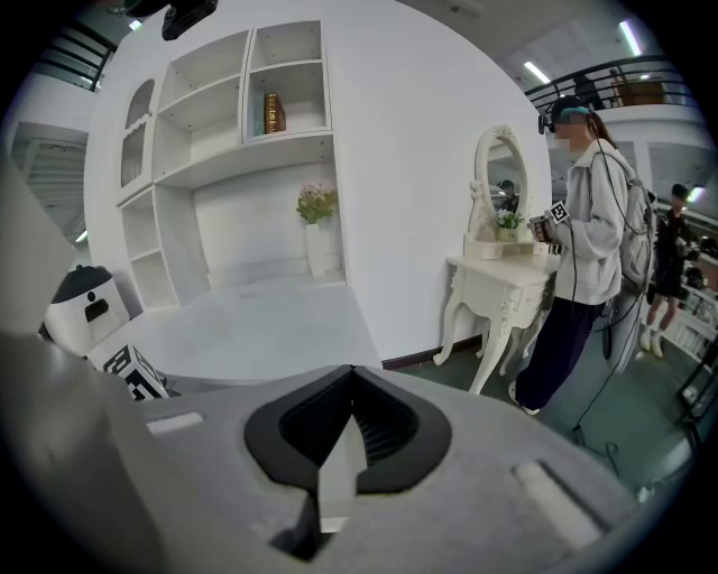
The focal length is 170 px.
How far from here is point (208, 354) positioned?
27.6 cm

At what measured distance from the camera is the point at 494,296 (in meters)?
0.626

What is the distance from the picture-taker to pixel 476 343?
121.6cm

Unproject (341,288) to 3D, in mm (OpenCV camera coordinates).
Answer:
(-54, 17, 584)

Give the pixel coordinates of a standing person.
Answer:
(578, 246)

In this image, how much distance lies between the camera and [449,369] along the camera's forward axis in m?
1.077

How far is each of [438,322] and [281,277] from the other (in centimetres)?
100.2

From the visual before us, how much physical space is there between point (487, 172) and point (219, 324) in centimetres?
142.6

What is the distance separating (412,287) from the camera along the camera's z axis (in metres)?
0.937

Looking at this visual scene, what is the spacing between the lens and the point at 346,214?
29.21 inches

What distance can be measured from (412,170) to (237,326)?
94.5cm

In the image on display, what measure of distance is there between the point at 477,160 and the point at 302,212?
101.9cm

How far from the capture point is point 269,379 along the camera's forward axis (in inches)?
9.20

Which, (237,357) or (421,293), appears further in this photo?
(421,293)

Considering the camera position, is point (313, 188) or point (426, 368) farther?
point (426, 368)

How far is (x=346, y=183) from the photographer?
0.693m

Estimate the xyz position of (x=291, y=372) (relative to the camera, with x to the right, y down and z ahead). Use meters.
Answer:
(-0.108, 0.146, 0.249)

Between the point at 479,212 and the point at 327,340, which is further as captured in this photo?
the point at 479,212
